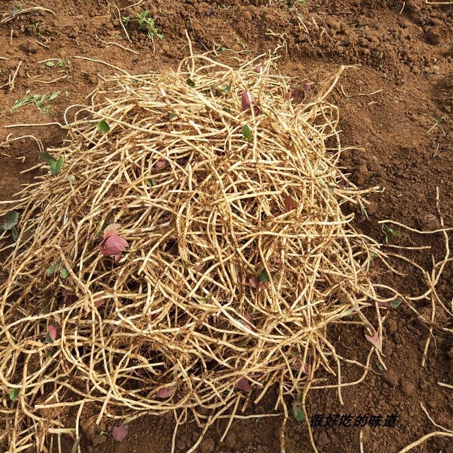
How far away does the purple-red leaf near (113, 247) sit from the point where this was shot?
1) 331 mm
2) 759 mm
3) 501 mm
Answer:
2
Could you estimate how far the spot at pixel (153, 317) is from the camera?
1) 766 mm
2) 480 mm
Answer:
1
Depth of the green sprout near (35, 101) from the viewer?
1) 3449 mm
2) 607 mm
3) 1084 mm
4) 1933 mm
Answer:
3
